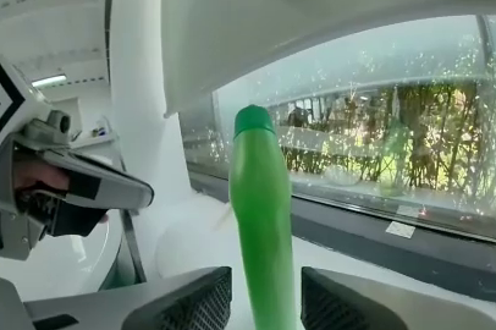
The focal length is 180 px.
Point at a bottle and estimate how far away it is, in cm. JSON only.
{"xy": [265, 216], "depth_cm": 10.0}
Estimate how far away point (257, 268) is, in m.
0.11
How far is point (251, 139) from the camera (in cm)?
10.9
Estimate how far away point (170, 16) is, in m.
0.41
